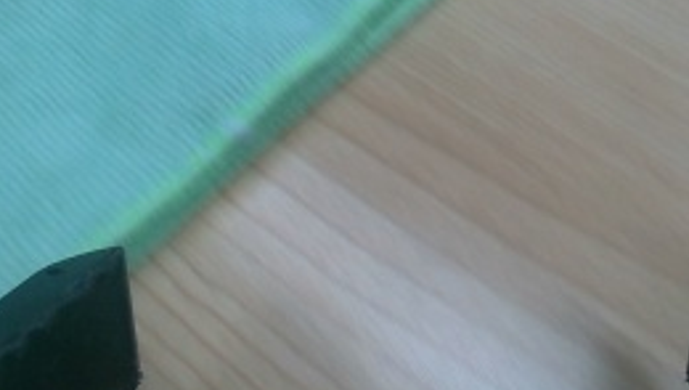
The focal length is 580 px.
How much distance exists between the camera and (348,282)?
11.7 cm

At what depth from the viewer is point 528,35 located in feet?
0.491

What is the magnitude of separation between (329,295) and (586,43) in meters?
0.093

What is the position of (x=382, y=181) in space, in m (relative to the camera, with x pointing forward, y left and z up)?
(0.129, -0.009, 0.003)

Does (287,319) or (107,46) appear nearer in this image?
(287,319)

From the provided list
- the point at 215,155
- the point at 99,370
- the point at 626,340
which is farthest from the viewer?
the point at 215,155

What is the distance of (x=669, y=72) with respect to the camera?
0.141 m

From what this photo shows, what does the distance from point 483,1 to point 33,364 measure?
0.138m

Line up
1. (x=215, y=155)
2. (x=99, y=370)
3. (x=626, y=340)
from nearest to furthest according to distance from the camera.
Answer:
(x=99, y=370) → (x=626, y=340) → (x=215, y=155)

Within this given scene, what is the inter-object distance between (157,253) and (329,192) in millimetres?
39

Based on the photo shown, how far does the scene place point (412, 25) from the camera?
15.4 cm

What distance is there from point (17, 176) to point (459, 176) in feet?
0.321

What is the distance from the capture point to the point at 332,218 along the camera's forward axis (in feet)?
0.410

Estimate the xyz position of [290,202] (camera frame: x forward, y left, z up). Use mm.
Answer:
(128, 12, -2)

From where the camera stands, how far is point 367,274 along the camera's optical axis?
0.387 feet

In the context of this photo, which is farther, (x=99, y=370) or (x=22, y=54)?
(x=22, y=54)

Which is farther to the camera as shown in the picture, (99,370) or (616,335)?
(616,335)

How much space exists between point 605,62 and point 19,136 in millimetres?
141

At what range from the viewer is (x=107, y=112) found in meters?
0.136

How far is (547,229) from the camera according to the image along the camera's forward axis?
0.396 ft

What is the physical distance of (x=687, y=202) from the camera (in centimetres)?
12.2

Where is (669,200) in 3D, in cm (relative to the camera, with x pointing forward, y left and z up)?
(12.3, -7.0, -0.1)

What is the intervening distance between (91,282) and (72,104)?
0.079 meters
